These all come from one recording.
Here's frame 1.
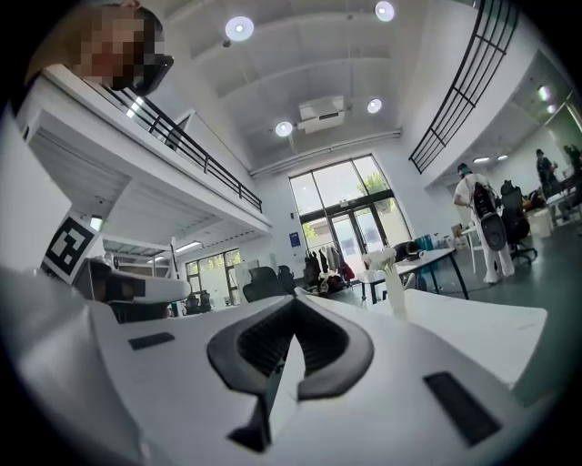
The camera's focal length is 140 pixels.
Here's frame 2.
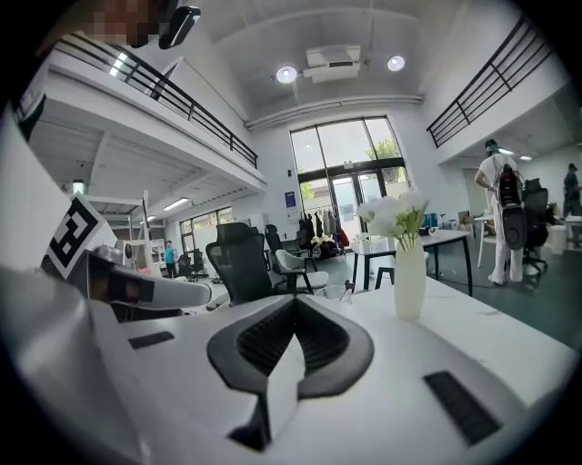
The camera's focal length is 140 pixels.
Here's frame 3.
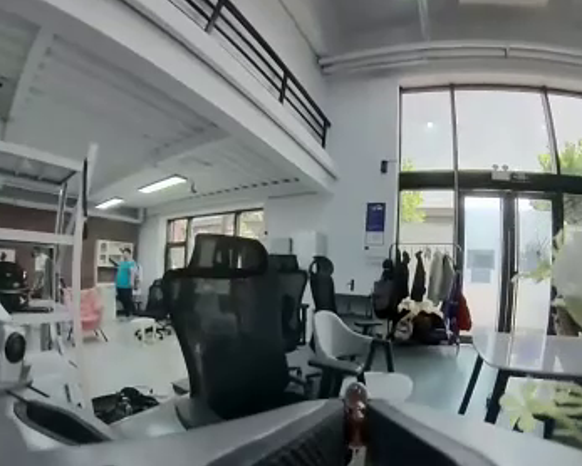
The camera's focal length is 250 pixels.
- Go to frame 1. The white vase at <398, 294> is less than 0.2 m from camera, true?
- No.
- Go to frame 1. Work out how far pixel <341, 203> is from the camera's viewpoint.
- 4.51 m.
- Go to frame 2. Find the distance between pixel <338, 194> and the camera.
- 3.96 m.
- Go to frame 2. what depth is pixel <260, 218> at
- 3.91 m.
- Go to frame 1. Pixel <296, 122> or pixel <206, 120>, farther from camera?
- Pixel <296, 122>.
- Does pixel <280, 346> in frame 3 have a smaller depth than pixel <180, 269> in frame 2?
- Yes.
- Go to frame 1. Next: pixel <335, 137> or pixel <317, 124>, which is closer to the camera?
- Pixel <317, 124>.
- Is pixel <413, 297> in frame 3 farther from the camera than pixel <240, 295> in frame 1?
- No.
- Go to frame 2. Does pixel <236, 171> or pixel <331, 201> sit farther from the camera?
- Pixel <331, 201>.
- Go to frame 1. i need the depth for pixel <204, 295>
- 4.55 m.
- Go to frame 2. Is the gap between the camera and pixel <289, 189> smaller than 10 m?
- Yes.
